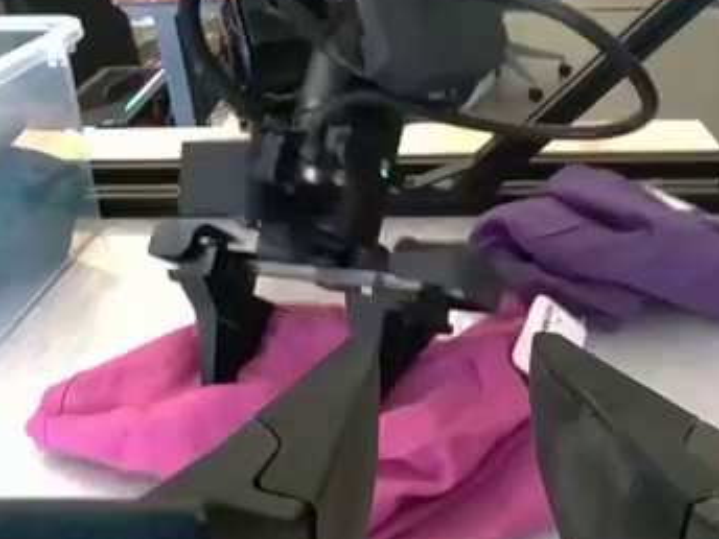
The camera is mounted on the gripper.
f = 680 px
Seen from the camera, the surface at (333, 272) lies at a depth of 30 cm.
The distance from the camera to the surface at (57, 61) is 43 cm.
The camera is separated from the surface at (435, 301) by 28 cm.
